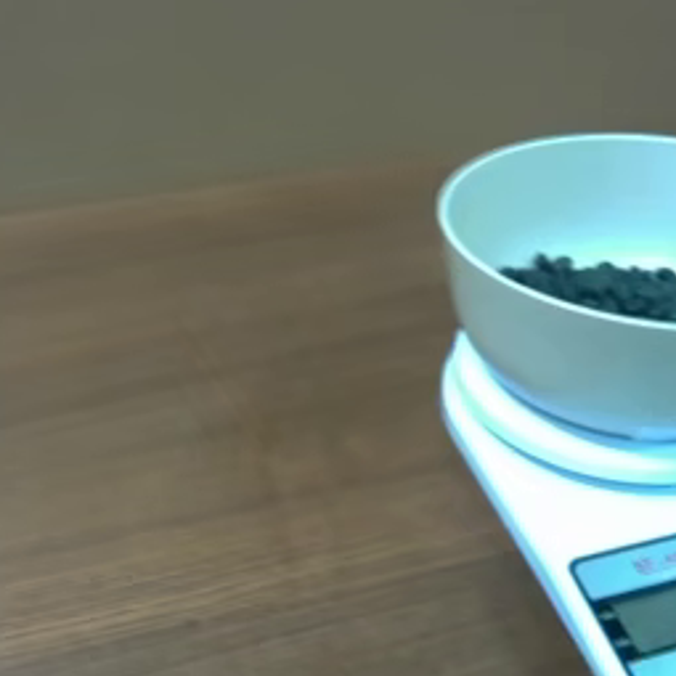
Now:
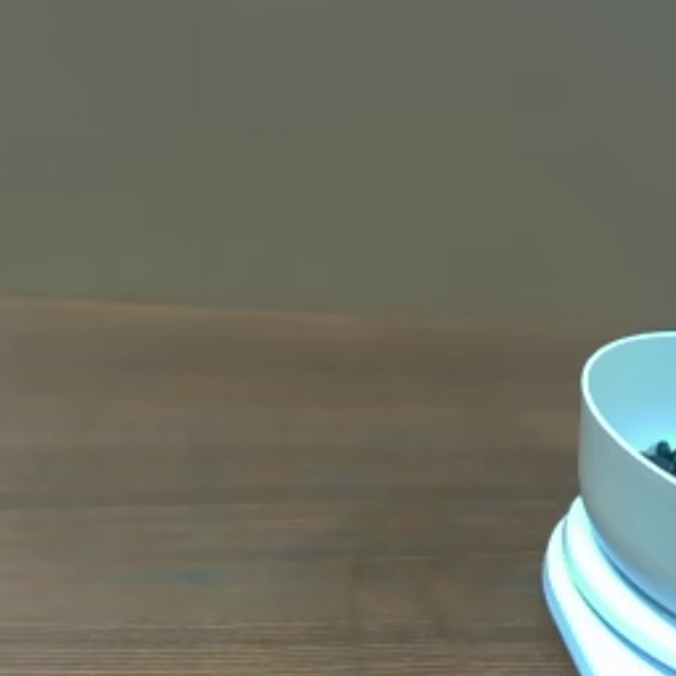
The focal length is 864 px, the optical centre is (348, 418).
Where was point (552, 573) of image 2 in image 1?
[448, 401]
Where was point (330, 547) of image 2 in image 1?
[235, 420]
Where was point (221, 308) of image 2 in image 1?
[96, 203]
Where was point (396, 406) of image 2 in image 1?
[285, 269]
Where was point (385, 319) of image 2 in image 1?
[265, 181]
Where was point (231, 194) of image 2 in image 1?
[77, 81]
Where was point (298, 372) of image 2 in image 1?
[183, 253]
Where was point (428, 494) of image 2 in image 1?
[326, 349]
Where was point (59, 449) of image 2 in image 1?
out of view
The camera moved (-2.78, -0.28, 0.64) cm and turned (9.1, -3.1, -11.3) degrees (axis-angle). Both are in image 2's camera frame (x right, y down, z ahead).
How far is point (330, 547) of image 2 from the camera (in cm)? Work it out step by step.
Same point in image 1: (235, 420)
Lens distortion: small
Corrected for the turn = (235, 420) rotated by (-9.1, 3.1, 11.3) degrees = (269, 539)
Parallax in x = 269 - 330 = -61 px
Pixels from centre = 269 - 348 = -79 px
Depth = (focal length * move right - pixels from centre * move ahead) / parallax = (864 * (-2.78) - (-79) * 0.64) / (-61) = (-2401.92 - (-50.56)) / (-61) = -2351.36 / (-61) = 38.5 cm
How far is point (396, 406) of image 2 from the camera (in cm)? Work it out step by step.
Same point in image 1: (285, 269)
Lens distortion: small
Corrected for the turn = (285, 269) rotated by (-9.1, 3.1, 11.3) degrees = (349, 402)
Parallax in x = 349 - 396 = -47 px
Pixels from centre = 349 - 348 = 1 px
Depth = (focal length * move right - pixels from centre * move ahead) / parallax = (864 * (-2.78) - 1 * 0.64) / (-47) = (-2401.92 - 0.64) / (-47) = -2402.56 / (-47) = 51.1 cm
